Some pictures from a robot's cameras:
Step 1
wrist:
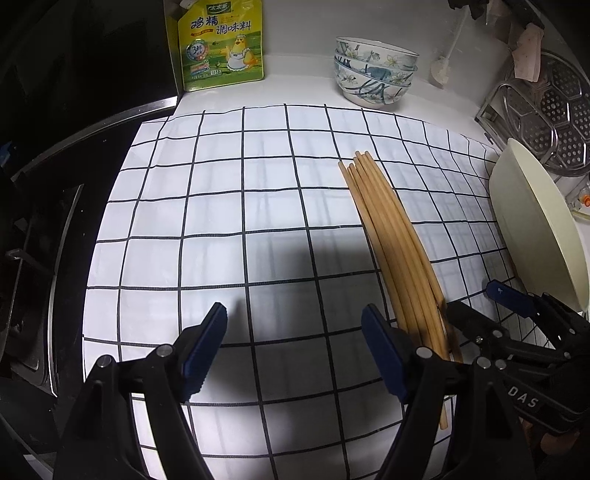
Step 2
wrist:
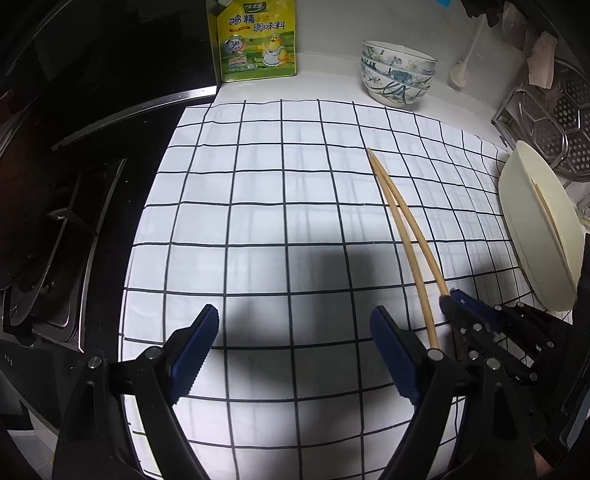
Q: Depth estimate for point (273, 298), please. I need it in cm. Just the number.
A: 15.8
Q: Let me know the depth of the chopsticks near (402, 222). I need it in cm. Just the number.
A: 19.1
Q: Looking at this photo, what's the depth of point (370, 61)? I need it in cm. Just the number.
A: 22.4
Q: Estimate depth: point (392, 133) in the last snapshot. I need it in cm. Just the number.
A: 24.2
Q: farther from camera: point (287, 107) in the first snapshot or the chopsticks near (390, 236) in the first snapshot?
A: point (287, 107) in the first snapshot
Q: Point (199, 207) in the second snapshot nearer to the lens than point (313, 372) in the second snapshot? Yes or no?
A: no
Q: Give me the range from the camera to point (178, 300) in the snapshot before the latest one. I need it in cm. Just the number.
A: 13.2
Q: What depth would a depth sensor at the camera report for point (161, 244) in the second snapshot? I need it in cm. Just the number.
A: 16.1
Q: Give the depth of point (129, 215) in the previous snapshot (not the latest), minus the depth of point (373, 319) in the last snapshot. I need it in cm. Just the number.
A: 4.2
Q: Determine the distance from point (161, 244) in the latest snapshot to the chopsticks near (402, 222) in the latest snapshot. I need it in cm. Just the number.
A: 21.0
